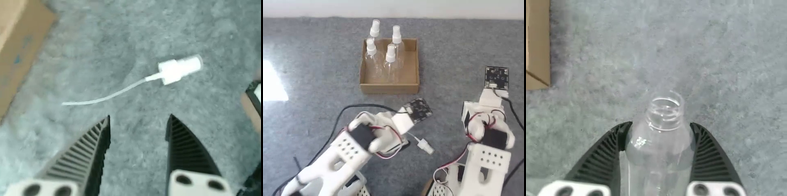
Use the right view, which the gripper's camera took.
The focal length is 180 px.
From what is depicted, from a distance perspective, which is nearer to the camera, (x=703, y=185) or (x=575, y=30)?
(x=703, y=185)

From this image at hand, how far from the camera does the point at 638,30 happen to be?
26.4 cm

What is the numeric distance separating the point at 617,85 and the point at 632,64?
0.119 feet

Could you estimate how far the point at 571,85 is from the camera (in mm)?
243

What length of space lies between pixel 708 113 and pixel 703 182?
0.561 feet

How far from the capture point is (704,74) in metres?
0.25

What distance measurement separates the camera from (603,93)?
243mm

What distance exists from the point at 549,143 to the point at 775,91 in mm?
303

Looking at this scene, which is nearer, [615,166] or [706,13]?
[615,166]

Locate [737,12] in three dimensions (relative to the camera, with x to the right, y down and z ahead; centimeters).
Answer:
(11.7, -12.8, 27.7)

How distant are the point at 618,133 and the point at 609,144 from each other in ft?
0.04

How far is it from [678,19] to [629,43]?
0.08 meters

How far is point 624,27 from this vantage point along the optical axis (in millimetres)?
264

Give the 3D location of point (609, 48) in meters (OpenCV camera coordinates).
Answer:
(-0.070, -0.069, 0.256)

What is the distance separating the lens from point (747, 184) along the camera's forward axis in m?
0.23

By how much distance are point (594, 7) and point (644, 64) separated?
0.11 meters

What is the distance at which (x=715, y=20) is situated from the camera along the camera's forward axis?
0.895 feet

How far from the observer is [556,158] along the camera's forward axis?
224mm

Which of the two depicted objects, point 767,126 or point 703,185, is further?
point 767,126

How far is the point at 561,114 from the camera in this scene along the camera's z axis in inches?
9.25

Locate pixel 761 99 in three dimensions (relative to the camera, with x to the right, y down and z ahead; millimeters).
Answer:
(137, 1, 251)
